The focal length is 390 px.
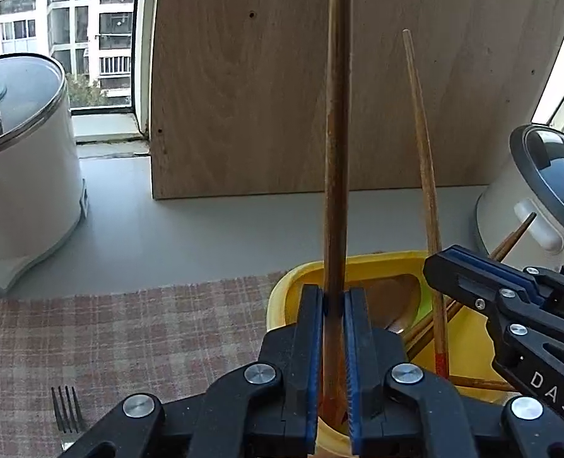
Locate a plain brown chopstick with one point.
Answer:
[339,129]

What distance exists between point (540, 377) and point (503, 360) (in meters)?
0.017

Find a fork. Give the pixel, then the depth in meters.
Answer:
(69, 416), 0.250 meters

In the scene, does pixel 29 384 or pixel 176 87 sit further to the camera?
pixel 176 87

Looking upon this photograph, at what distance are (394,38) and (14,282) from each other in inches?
18.12

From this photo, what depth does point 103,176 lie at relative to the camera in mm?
431

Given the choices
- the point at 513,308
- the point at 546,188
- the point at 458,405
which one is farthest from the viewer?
the point at 546,188

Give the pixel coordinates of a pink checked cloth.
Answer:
(14, 369)

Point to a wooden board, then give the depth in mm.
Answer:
[361,53], 372 mm

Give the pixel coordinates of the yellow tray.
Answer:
[291,290]

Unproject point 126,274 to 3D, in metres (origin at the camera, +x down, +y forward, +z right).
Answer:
(0.045, 0.353, -0.151)

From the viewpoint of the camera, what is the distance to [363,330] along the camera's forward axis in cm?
9.6

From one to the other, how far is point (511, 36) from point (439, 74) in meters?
0.129

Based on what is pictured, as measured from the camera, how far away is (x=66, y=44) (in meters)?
0.390

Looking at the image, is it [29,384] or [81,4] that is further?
[81,4]

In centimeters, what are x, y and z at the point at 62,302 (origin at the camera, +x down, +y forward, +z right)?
(7.0, 31.2, -20.2)

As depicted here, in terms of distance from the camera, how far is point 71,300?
31.5 cm

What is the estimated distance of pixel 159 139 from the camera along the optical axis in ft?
1.241

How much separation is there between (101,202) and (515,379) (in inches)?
16.40

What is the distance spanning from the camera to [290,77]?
37.3cm

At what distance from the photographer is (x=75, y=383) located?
271 mm

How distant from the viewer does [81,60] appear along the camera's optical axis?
1.354ft
